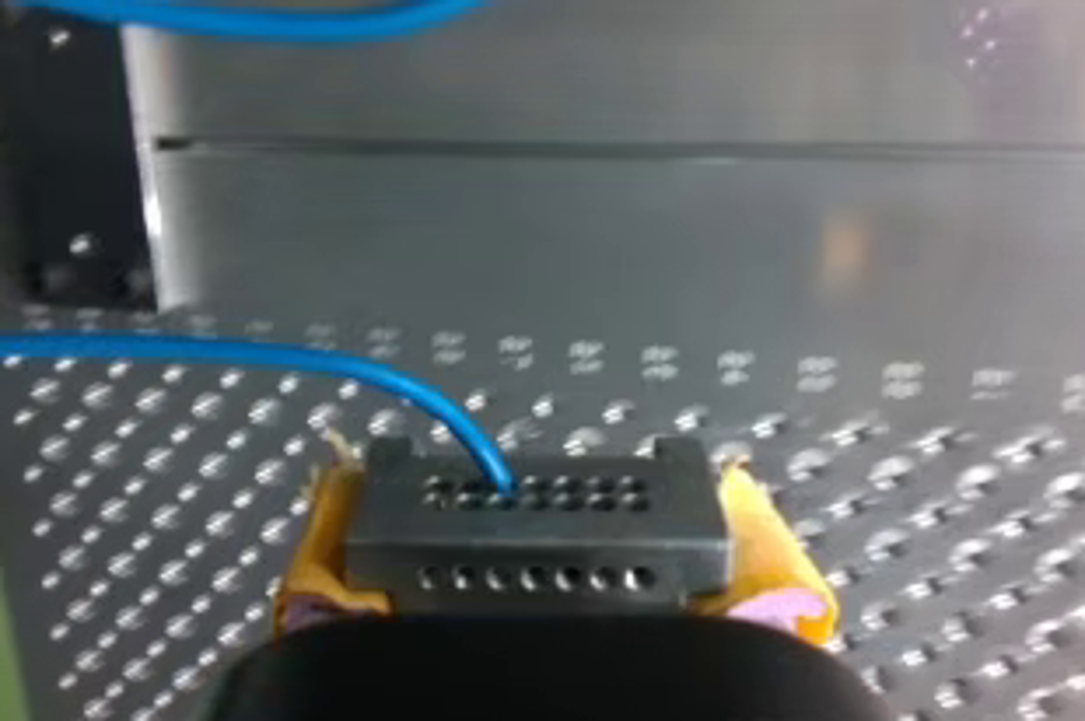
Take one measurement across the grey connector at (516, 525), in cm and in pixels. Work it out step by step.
Physical size: about 4.1 cm
Edge pixels: (348, 525), (726, 525)
Apparent size = 726 - 348 = 378 px
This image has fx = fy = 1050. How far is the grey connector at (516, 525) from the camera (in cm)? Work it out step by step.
Depth = focal length * physical size / apparent size = 1050 * 4.1 / 378 = 11.4 cm
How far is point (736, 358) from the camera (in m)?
0.27
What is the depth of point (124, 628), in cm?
36.3
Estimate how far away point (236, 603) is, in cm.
34.6
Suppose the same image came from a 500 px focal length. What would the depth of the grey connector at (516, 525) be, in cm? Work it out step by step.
Depth = focal length * physical size / apparent size = 500 * 4.1 / 378 = 5.4 cm
